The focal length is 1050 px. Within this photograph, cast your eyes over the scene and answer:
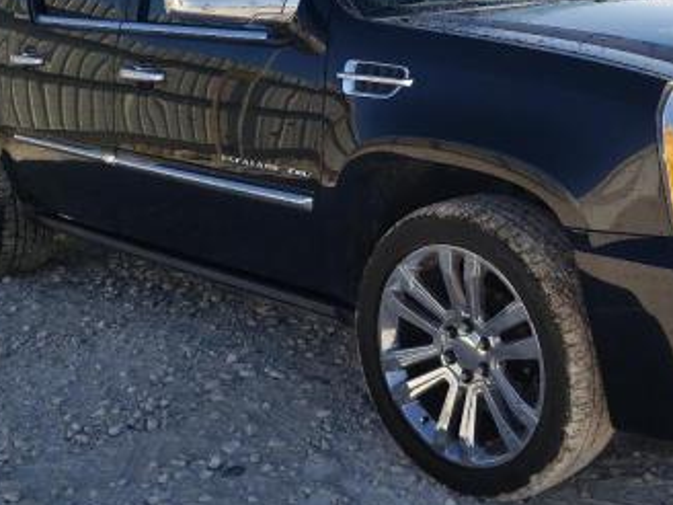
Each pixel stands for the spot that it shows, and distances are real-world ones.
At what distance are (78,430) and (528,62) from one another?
207 centimetres

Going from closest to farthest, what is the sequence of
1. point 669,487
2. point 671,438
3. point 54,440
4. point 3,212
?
point 671,438 < point 669,487 < point 54,440 < point 3,212

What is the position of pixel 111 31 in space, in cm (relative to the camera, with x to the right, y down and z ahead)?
(-91, -90, 432)

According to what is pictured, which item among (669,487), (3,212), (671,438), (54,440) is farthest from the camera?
(3,212)

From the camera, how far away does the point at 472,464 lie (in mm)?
3083

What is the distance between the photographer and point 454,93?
9.77ft

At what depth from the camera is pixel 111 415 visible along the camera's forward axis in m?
3.92

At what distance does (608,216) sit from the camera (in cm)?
263

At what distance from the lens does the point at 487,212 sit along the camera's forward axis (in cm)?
289

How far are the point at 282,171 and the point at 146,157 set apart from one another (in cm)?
84

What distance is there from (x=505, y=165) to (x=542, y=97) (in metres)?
0.21

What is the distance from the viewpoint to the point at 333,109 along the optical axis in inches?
132

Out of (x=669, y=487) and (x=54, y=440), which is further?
(x=54, y=440)

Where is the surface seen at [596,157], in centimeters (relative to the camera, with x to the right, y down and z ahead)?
(67, -25, 265)

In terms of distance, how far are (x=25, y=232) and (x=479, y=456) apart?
3.07 meters

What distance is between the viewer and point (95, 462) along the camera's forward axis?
141 inches

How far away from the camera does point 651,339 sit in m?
2.60

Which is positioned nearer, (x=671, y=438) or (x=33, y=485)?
(x=671, y=438)

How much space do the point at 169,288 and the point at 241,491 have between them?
6.84ft

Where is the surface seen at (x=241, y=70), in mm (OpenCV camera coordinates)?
(-331, -634, 3672)

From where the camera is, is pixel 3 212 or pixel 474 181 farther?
pixel 3 212

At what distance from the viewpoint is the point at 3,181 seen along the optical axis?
17.3ft

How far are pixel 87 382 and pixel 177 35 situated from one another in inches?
54.4
